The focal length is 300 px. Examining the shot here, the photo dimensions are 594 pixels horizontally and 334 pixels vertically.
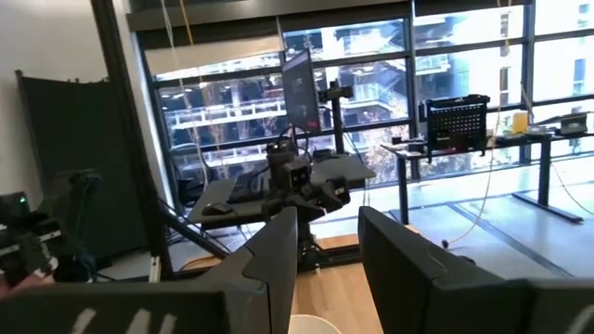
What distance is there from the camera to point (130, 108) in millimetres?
719

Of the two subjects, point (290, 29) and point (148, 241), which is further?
point (290, 29)

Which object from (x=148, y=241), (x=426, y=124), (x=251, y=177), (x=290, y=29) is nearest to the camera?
(x=148, y=241)

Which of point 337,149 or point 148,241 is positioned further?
point 337,149

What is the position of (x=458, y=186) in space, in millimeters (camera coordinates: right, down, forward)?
(2129, 270, 4081)

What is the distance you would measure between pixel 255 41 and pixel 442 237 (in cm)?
312.5

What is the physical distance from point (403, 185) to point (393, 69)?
6.326ft

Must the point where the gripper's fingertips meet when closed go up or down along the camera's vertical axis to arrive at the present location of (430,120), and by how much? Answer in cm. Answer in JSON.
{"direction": "up", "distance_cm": 40.0}

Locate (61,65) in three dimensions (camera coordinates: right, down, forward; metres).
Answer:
(-2.583, -1.093, 3.185)

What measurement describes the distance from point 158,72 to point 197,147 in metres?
1.05

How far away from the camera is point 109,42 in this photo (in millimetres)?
684

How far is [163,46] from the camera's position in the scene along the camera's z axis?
12.235 ft

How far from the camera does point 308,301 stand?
2.400 feet

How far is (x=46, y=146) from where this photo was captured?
9.368ft

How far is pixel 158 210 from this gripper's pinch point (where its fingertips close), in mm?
791

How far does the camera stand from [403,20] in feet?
13.28

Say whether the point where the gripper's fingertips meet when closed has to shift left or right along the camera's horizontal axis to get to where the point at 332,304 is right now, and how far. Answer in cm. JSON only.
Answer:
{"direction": "right", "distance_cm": 6.2}

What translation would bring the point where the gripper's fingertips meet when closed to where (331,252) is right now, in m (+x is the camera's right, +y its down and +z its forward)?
(0.080, 0.243, 0.806)

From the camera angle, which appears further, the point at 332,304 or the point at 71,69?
the point at 71,69

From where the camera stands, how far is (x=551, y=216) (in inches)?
115.55

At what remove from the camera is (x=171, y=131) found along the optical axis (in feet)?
13.02

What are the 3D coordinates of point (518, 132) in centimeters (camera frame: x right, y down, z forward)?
(199.6, -32.3, 274.5)

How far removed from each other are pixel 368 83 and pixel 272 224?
4416mm

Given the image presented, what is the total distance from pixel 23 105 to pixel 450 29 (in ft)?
16.50

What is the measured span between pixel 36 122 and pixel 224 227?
2.80 m

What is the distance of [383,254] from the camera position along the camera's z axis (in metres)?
0.08

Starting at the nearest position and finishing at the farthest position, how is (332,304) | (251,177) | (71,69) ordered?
1. (332,304)
2. (251,177)
3. (71,69)
